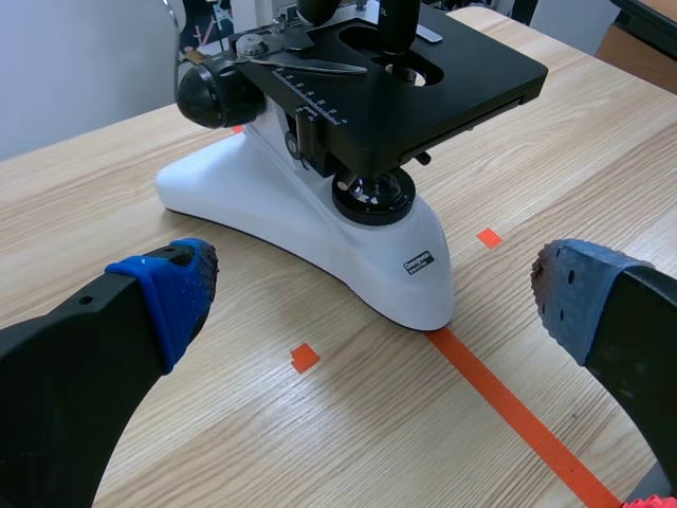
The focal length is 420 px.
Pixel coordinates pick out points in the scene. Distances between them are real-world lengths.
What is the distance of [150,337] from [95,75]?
1400mm

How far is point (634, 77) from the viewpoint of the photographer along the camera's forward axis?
0.61 meters

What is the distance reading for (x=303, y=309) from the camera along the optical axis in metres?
0.35

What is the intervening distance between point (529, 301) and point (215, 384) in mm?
268

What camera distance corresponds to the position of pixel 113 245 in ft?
1.27

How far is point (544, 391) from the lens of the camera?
311 mm

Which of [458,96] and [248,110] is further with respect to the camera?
[248,110]

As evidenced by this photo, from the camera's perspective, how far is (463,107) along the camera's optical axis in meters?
0.22

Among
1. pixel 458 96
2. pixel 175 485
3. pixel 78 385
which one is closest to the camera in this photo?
pixel 78 385

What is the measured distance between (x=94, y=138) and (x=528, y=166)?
506 millimetres

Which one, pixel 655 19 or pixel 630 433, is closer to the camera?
pixel 630 433

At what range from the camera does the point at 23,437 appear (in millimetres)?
61

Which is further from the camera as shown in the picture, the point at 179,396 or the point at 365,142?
the point at 179,396

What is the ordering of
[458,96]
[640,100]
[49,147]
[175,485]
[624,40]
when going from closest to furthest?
[458,96]
[175,485]
[49,147]
[640,100]
[624,40]

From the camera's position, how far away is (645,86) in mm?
595

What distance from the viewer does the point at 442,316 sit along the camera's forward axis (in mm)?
324

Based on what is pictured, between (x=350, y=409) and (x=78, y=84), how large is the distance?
4.163 ft

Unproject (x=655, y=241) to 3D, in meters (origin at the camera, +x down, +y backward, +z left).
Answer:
(-0.020, -0.408, -0.310)

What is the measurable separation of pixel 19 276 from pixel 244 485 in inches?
10.80

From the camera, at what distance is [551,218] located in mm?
424

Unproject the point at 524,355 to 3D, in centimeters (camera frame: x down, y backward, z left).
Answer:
(7.4, -32.9, -14.4)

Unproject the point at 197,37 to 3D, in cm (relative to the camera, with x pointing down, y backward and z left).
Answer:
(-64.1, -117.9, 41.4)

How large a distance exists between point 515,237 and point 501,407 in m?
0.17
